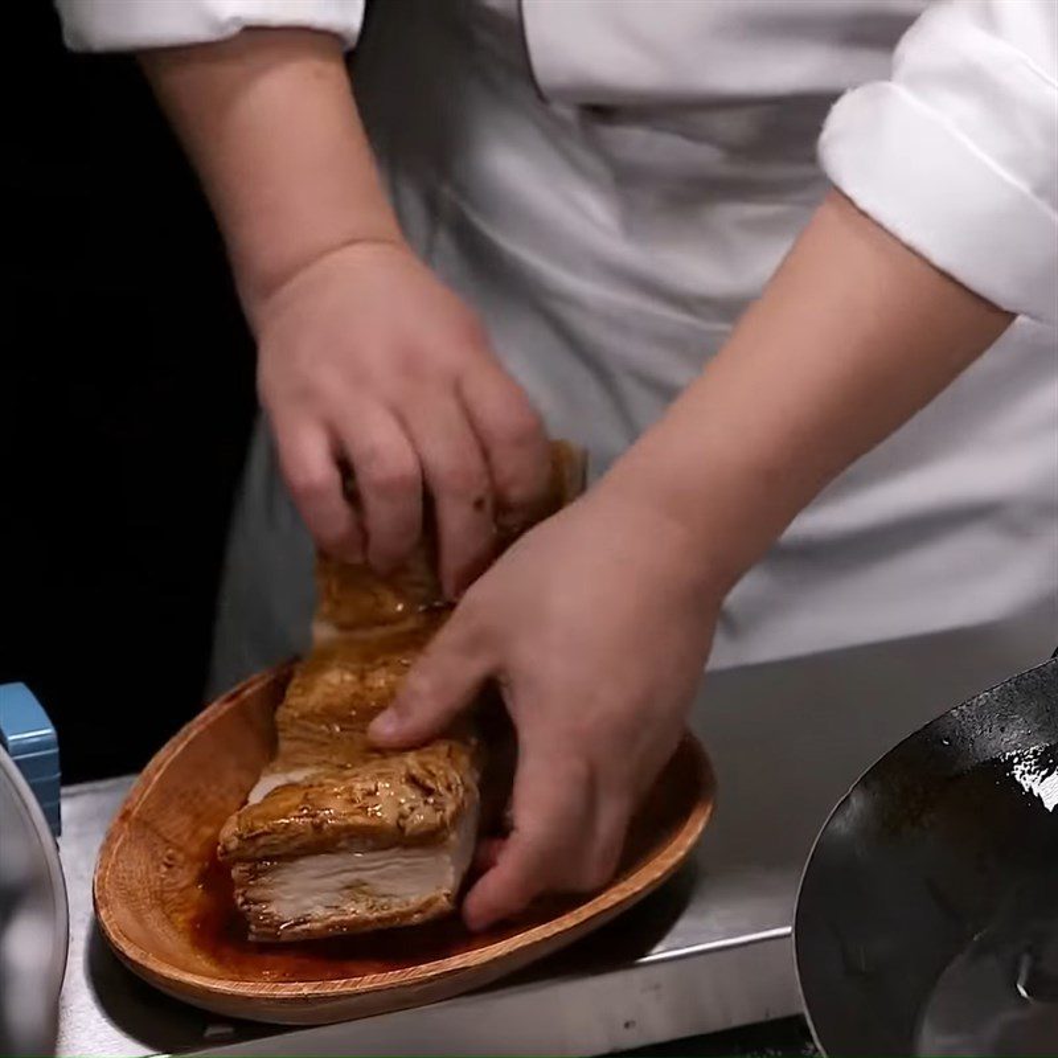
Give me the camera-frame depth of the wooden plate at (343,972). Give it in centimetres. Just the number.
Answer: 93.4
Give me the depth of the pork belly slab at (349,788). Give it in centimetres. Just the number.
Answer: 94.0
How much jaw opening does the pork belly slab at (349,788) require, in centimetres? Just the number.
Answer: 7.7
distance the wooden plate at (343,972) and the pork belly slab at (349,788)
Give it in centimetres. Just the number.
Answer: 6.7
